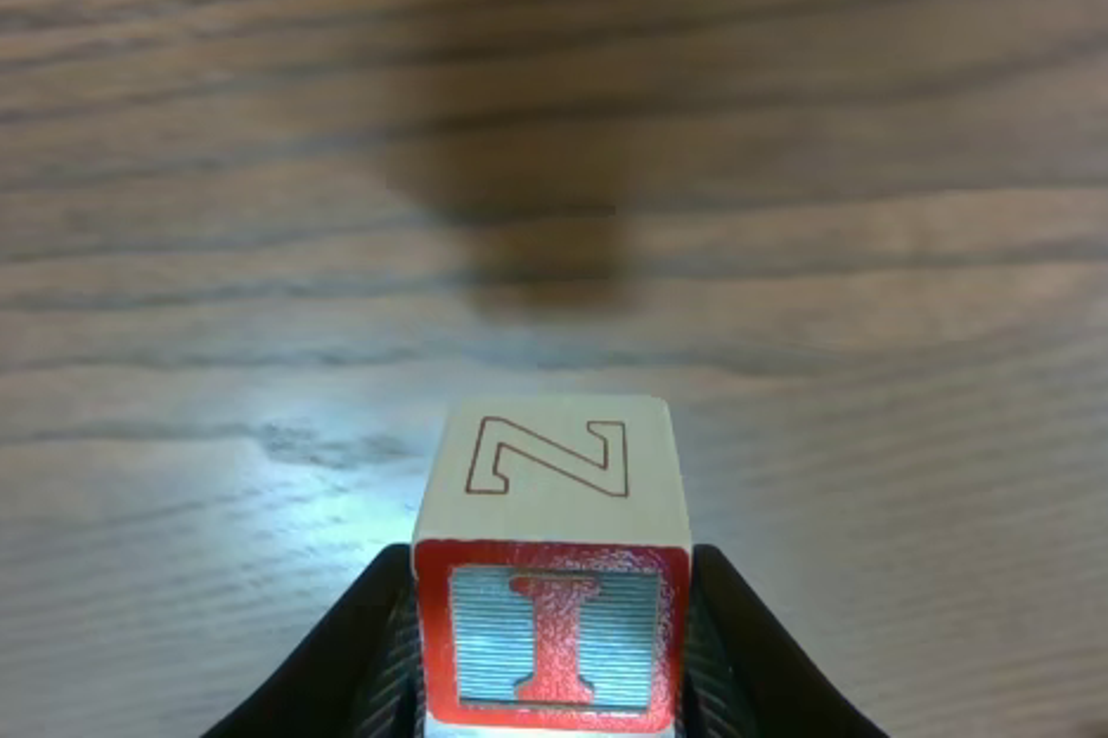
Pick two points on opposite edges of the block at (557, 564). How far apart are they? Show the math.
True span ≈ 2.9 cm
Opposite edges: (413, 564), (690, 564)
Apparent span = 690 − 413 = 277 px
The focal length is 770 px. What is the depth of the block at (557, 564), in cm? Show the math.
Depth = focal length × true span ÷ apparent span = 770 × 2.9 ÷ 277 = 8.1 cm
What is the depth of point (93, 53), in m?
0.130
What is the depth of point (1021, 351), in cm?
15.4
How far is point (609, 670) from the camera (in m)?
0.085
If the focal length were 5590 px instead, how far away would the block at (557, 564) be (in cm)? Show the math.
Depth = focal length × true span ÷ apparent span = 5590 × 2.9 ÷ 277 = 58.5 cm
